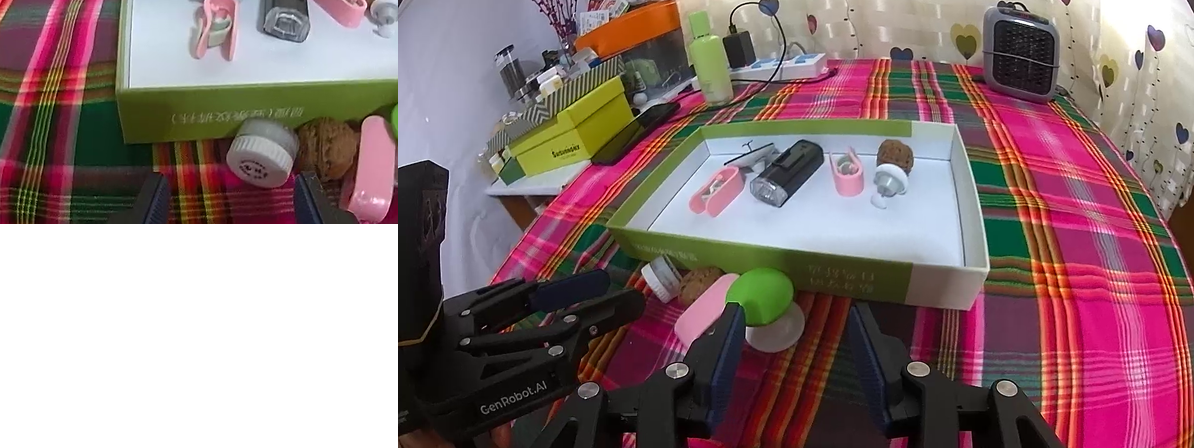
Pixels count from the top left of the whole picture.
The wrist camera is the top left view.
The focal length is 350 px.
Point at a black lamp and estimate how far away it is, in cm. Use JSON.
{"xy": [285, 9], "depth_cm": 20.5}
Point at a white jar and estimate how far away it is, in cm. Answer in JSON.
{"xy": [263, 154], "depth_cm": 13.2}
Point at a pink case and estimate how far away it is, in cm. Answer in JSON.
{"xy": [371, 174], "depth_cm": 13.4}
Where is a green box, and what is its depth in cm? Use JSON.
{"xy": [209, 115], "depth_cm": 14.5}
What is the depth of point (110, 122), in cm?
16.1
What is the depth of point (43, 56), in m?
0.185
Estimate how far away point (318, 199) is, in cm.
9.8
